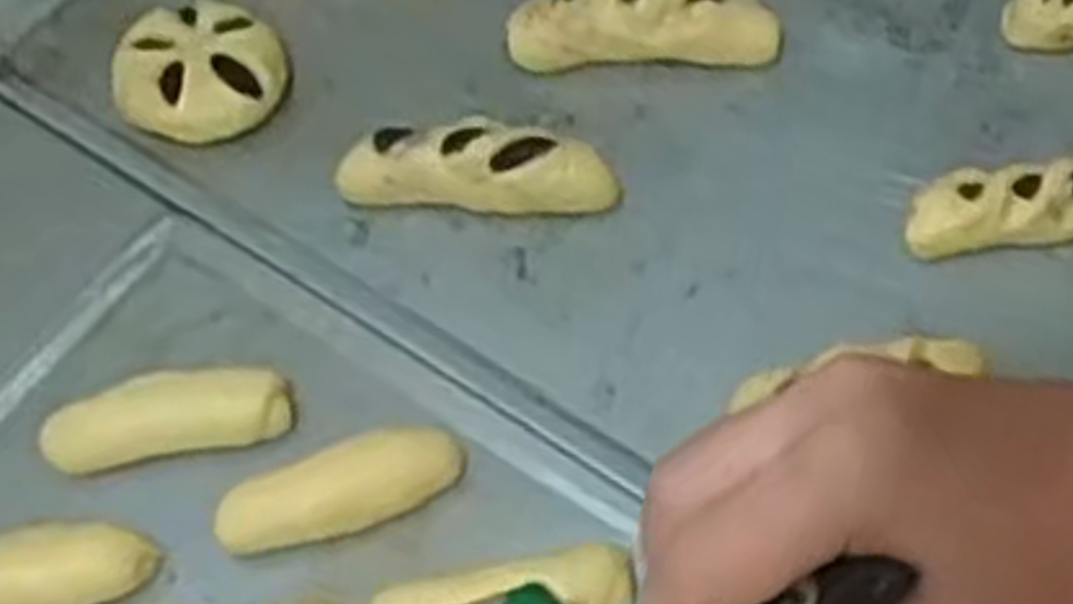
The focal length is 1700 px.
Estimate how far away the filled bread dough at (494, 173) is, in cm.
59.7
